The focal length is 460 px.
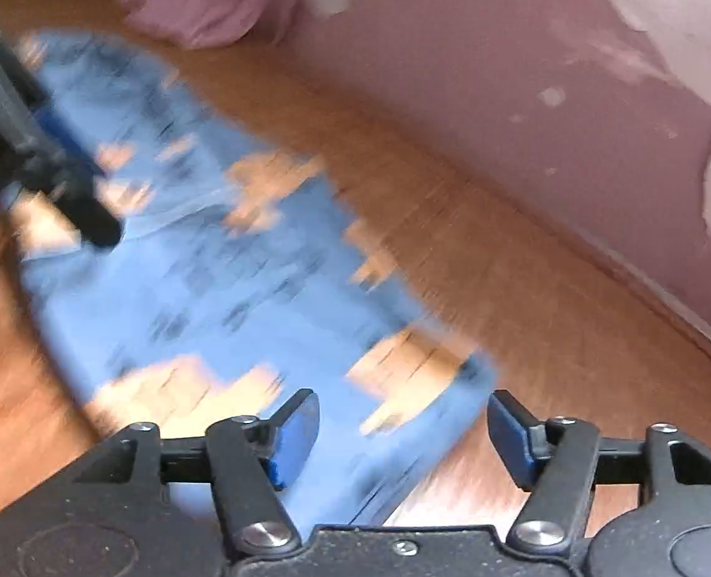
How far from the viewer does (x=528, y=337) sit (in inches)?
12.49

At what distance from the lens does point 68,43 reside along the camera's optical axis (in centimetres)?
31.6

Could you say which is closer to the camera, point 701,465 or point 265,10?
point 701,465

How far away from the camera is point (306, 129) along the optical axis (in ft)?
1.388

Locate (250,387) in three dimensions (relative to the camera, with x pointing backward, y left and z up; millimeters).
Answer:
(-191, 45, -41)

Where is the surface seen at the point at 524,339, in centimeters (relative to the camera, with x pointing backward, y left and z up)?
(-31.3, -11.9, -3.6)

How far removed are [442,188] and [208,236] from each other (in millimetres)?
270

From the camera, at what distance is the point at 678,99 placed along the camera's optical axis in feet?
1.450

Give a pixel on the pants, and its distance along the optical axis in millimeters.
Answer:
(250, 283), 238 millimeters

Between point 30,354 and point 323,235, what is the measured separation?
0.190 m

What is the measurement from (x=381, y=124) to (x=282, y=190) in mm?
256

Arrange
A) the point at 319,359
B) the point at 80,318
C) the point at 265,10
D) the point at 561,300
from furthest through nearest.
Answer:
1. the point at 265,10
2. the point at 561,300
3. the point at 319,359
4. the point at 80,318

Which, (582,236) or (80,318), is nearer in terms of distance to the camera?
(80,318)

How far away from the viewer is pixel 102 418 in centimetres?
14.8

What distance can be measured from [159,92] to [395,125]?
297 millimetres

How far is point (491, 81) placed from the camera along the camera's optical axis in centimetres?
54.0

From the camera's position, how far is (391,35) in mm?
567

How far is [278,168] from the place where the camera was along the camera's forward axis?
32.4cm
